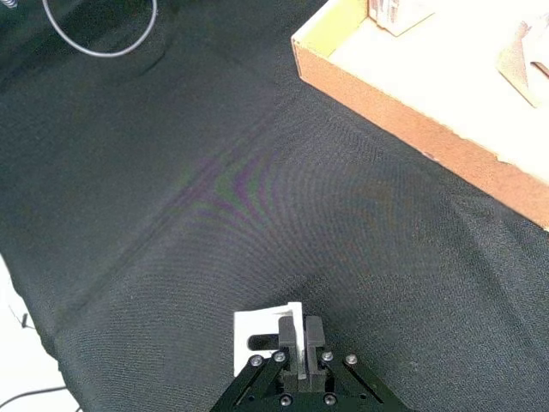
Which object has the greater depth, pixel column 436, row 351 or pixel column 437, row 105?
pixel column 437, row 105
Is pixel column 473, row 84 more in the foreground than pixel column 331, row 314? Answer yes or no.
no
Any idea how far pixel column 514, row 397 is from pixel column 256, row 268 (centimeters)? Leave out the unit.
15.4
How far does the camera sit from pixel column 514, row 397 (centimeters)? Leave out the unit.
17.1
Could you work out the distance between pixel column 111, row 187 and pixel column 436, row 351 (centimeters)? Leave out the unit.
25.4
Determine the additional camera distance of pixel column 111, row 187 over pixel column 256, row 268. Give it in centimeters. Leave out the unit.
4.8
